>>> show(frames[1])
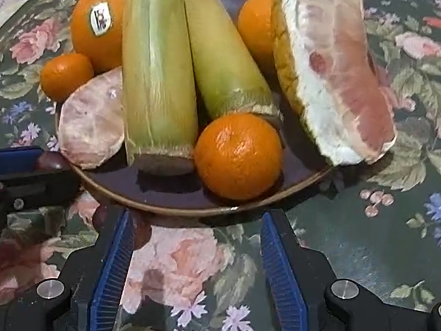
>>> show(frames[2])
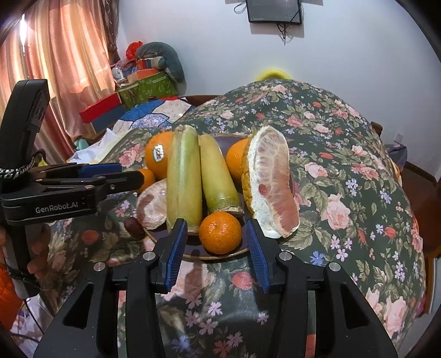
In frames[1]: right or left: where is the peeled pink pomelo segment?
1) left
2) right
1
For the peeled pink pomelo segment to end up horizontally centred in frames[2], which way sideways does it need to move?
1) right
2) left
1
